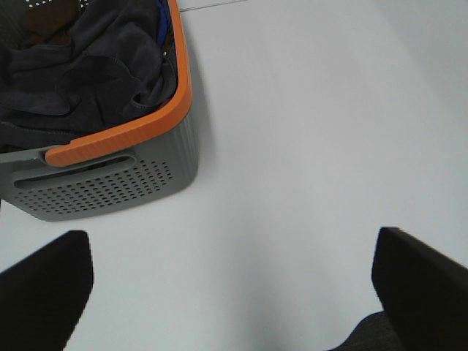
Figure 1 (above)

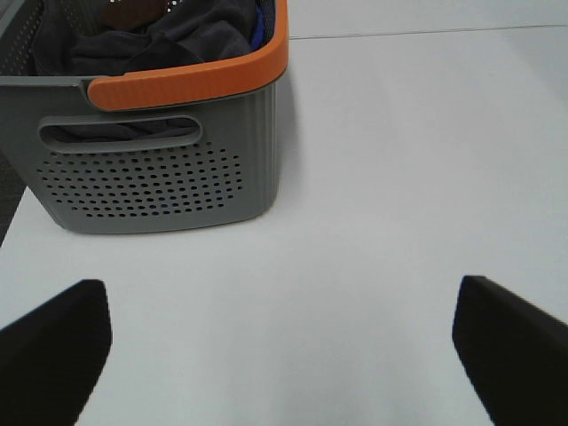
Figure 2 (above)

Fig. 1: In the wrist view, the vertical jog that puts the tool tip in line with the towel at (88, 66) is 17 millimeters up.
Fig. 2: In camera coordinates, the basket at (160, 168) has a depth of 369 millimeters.
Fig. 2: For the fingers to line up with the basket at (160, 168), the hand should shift 99 millimeters left.
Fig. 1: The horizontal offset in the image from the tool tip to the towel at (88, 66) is 186 millimeters left.
